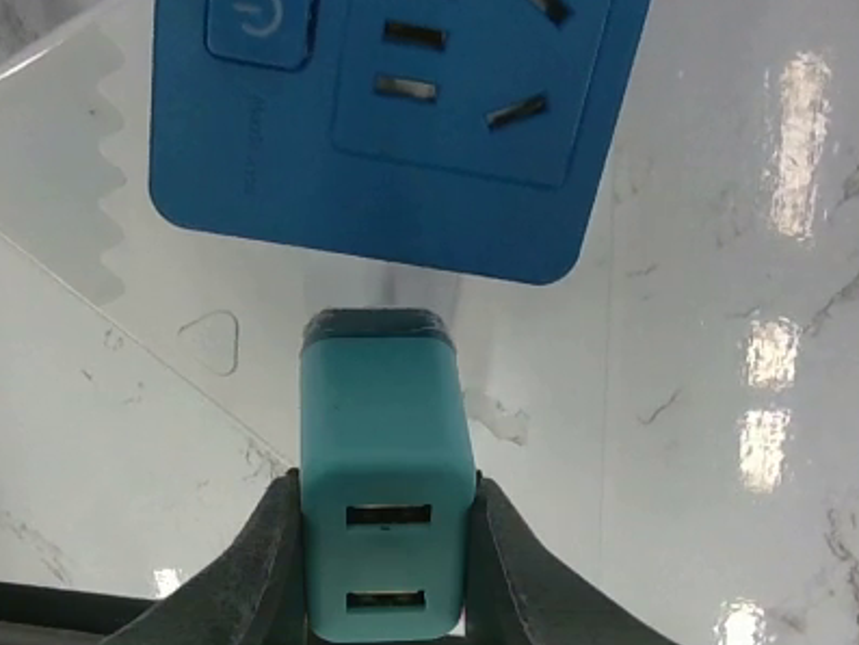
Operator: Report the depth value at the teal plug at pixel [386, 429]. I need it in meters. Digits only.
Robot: 0.127
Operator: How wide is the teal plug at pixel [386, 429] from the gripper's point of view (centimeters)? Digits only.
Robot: 2.5
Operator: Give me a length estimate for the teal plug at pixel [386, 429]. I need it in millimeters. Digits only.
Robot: 56
